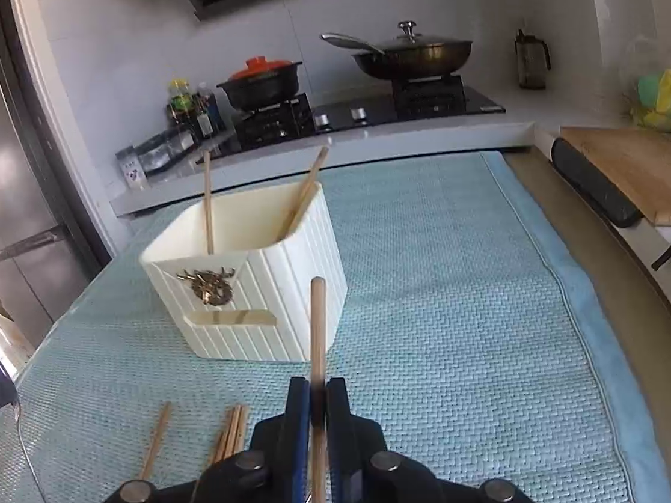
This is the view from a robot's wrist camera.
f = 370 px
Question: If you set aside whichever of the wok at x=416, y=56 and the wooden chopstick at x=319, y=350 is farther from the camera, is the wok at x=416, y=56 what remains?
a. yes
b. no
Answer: b

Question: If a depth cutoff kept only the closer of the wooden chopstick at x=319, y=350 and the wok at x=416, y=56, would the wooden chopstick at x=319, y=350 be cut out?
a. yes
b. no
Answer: b

